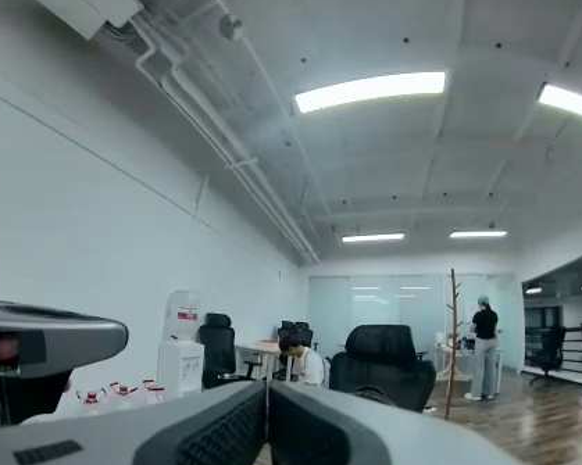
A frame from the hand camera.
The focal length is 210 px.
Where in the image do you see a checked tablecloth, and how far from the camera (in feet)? No checked tablecloth in this image
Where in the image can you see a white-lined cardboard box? No white-lined cardboard box in this image
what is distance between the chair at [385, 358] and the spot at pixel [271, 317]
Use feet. 9.7
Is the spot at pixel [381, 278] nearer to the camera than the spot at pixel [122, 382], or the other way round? spot at pixel [122, 382]
